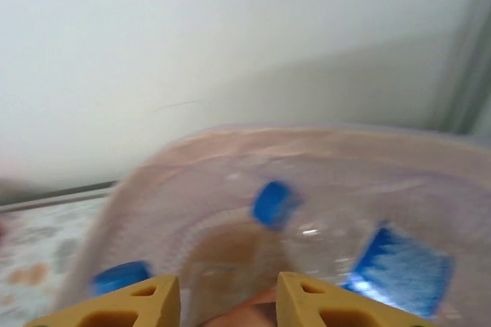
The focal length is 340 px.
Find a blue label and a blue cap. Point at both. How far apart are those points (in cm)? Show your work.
Blue label: at (398, 272), depth ≈ 16.6 cm
Blue cap: at (277, 198), depth ≈ 21.7 cm
Offset in the image plane ≈ 6.2 cm
Depth offset = 21.7 - 16.6 = 5.1 cm
Total distance = √(offset in the image plane² + depth offset²) = √(6.2² + 5.1²) = 8.0 cm
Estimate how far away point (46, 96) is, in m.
0.47
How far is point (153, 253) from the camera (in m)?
0.24
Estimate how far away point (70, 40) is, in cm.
39.2
